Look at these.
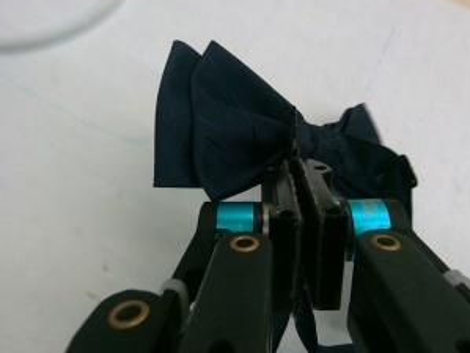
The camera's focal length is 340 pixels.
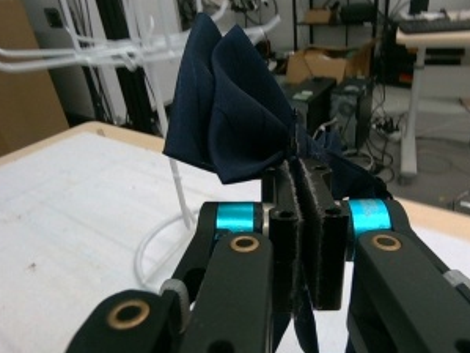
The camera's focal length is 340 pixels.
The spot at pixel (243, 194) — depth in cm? about 44.1 cm
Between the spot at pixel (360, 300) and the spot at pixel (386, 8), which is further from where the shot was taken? the spot at pixel (386, 8)
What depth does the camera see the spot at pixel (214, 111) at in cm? about 13.6 cm
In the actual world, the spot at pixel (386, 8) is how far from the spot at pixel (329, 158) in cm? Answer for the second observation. about 308.1 cm
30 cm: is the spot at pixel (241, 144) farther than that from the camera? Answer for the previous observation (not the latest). no
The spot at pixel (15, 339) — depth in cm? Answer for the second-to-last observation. about 13.2 cm
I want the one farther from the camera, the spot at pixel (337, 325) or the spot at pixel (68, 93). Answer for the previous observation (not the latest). the spot at pixel (68, 93)
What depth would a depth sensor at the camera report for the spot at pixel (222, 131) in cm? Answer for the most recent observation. about 13.9 cm
